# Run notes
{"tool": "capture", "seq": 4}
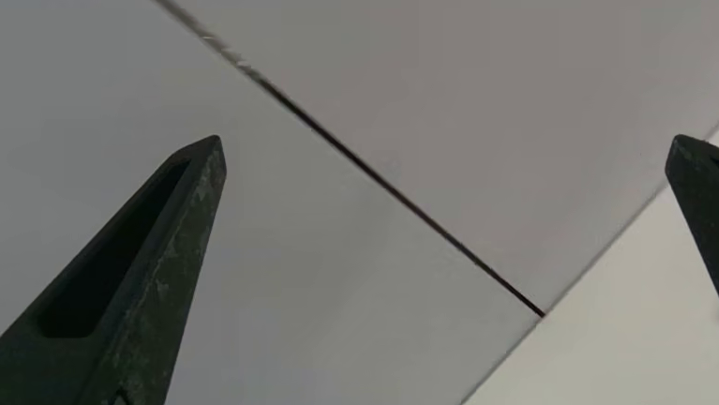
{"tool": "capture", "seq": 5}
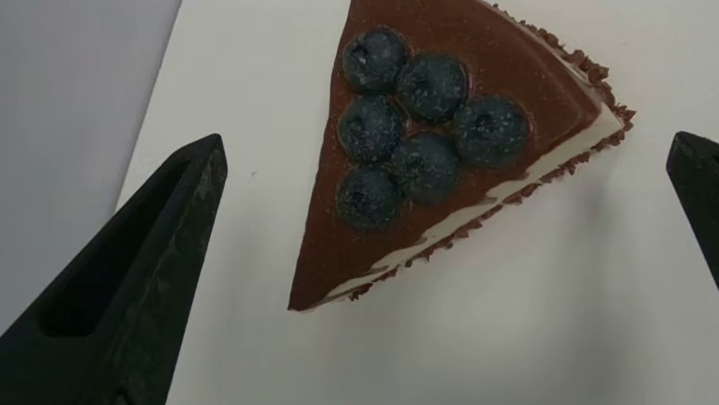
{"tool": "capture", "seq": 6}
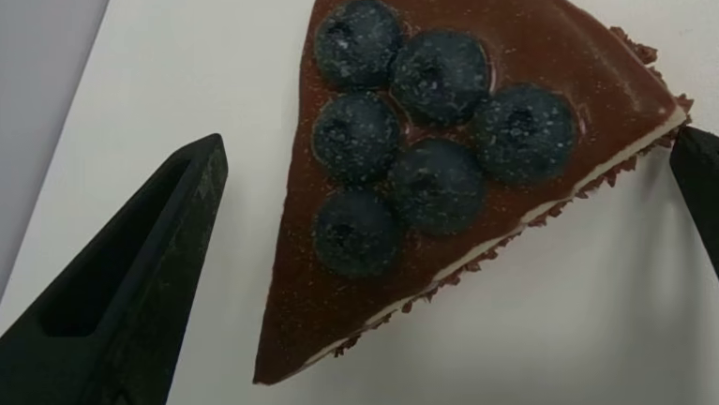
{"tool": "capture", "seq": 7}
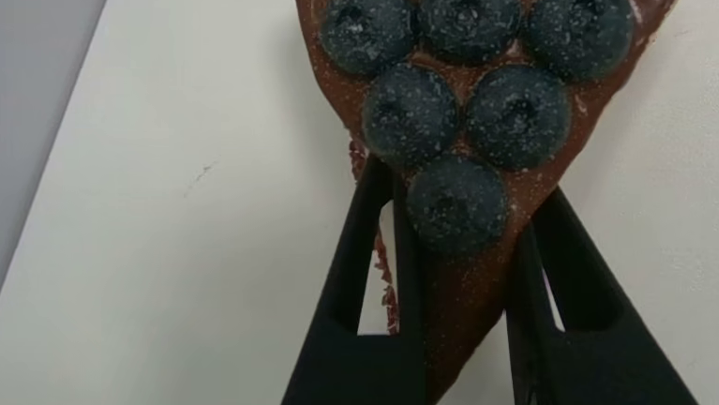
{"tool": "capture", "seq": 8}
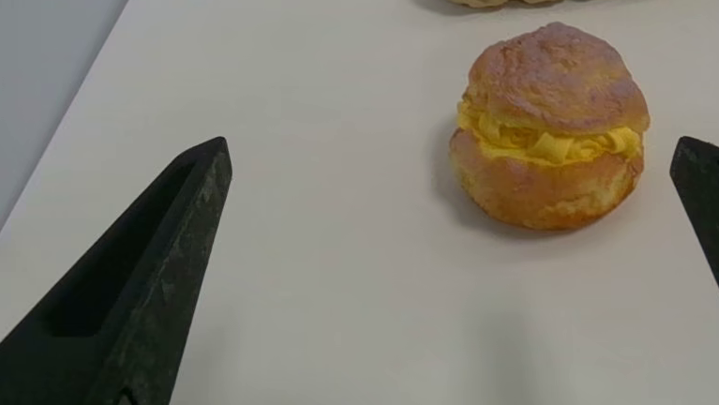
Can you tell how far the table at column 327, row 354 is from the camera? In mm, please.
224 mm
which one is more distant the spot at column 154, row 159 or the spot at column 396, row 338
the spot at column 154, row 159
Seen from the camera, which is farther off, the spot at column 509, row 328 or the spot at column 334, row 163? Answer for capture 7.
the spot at column 334, row 163
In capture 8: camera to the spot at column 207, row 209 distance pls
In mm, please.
112 mm
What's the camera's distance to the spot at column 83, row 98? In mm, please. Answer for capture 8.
399 mm
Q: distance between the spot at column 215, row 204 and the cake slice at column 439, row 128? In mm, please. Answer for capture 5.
56 mm
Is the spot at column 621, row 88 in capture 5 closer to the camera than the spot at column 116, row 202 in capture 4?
yes
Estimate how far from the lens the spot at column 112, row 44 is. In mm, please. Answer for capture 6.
195 mm
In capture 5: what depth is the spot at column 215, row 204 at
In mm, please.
119 mm
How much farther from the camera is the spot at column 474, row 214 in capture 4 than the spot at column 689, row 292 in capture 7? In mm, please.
220 mm
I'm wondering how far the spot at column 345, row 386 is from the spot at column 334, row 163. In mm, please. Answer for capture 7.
94 mm
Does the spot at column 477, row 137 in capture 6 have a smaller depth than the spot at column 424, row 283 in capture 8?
yes
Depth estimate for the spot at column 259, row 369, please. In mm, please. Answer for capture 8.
229 mm
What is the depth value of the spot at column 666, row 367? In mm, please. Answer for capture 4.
377 mm
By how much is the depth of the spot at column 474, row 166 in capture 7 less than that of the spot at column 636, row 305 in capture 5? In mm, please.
66 mm
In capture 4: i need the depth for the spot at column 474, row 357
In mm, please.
430 mm
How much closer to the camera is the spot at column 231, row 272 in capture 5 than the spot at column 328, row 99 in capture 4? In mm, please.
37 mm
